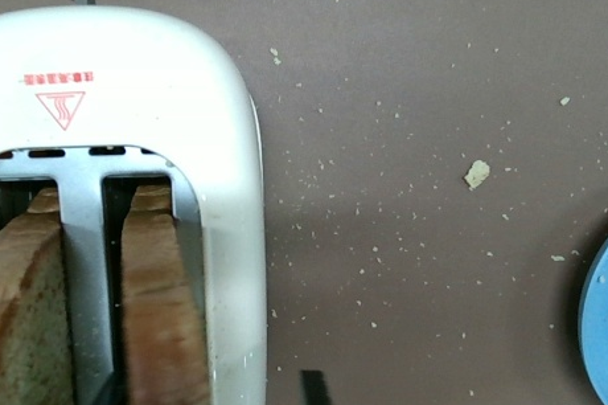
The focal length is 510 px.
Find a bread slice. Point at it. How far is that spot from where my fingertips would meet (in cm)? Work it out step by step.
Where the fingertips would meet: pixel (218, 396), depth ≈ 16.4 cm
Bread slice: pixel (163, 351), depth ≈ 12.1 cm
Ahead = object depth − fingertip depth = 12.1 − 16.4 = -4.3 cm
Right of the fingertips ≈ -1.0 cm
Down from the fingertips ≈ -2.7 cm
Total distance = √(ahead² + right² + down²) = √((-4.3)² + (-1.0)² + (-2.7)²) = 5.2 cm
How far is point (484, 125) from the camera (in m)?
0.340
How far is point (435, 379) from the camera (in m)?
0.364
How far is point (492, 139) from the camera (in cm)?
34.2
